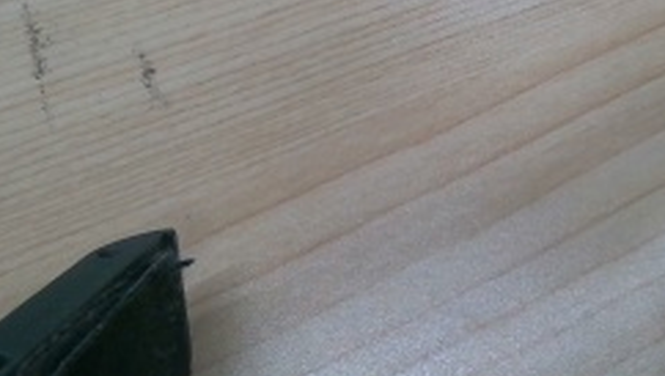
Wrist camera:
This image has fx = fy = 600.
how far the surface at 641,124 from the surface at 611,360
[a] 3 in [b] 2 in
b

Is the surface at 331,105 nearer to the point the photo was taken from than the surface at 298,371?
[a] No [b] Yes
a

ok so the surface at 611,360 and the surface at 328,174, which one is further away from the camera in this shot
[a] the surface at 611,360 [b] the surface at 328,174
b

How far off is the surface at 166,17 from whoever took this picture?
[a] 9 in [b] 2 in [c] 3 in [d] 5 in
d

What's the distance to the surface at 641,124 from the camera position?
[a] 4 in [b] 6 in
a

